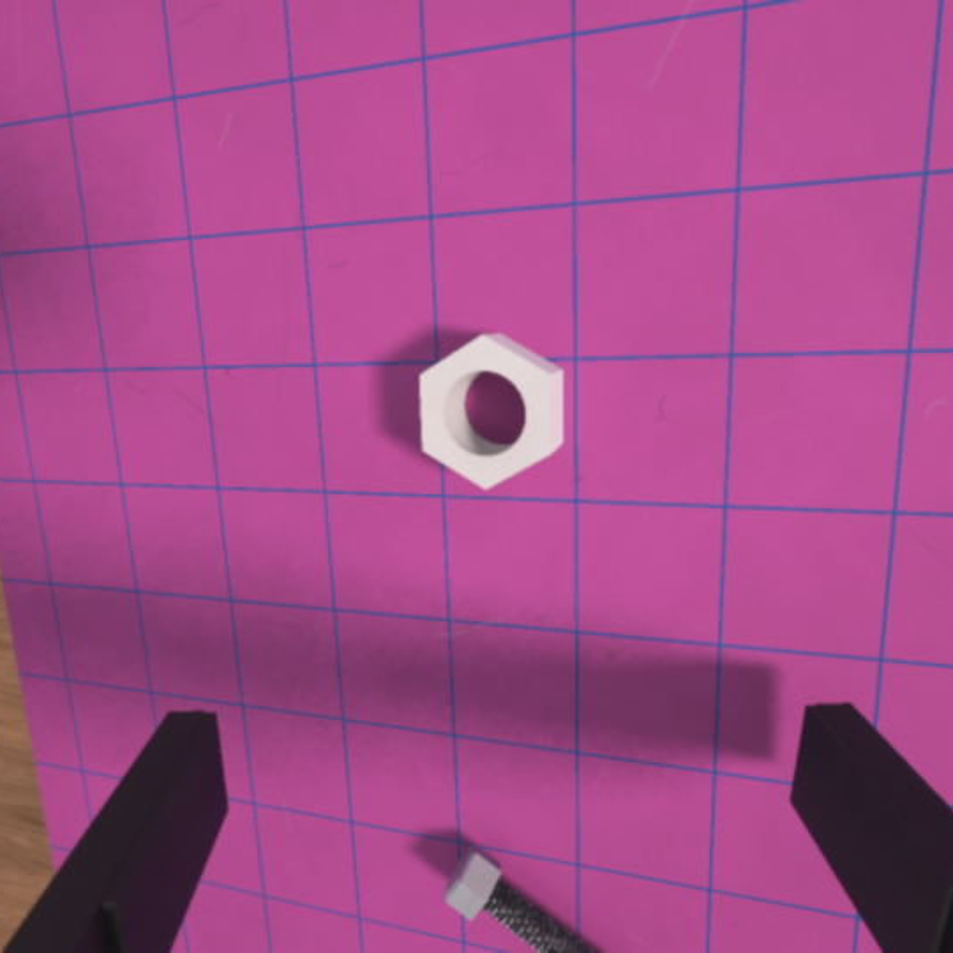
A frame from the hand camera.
Give the along-axis distance from the fingertip plane to the nut. A rough figure will do.
Answer: 3 centimetres
Give the along-axis distance from the fingertip plane to point (719, 196).
Options: 5 centimetres | 1 centimetre | 3 centimetres
Answer: 3 centimetres
Operator question: is the nut on the right of the gripper?
Options: No | Yes
Answer: No
How should I move — left/right, up/down — so the gripper aims at point (939, 572)?
Options: right 8 centimetres; down 3 centimetres | left 8 centimetres; up 3 centimetres | left 8 centimetres; down 3 centimetres | right 8 centimetres; up 3 centimetres
Answer: right 8 centimetres; up 3 centimetres
Compute the lateral displacement of point (719, 196) from the center of the fingertips.
Options: left 4 centimetres | right 4 centimetres
Answer: right 4 centimetres
